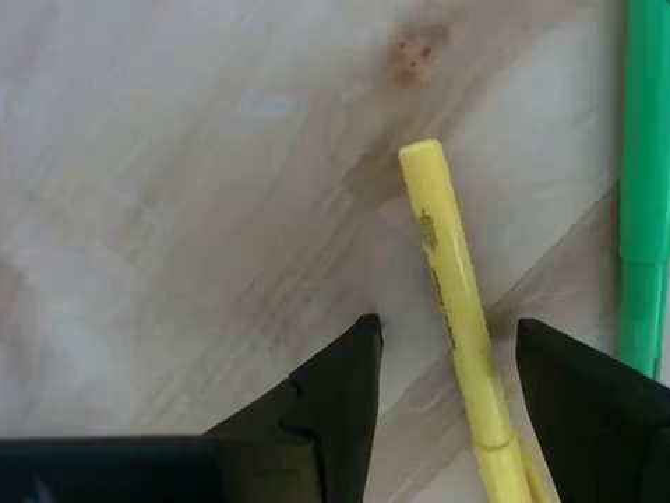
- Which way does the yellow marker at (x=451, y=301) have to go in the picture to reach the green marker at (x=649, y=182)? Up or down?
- up
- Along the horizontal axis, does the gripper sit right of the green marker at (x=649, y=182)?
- no
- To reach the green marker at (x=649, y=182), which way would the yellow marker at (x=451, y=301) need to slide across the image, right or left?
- right
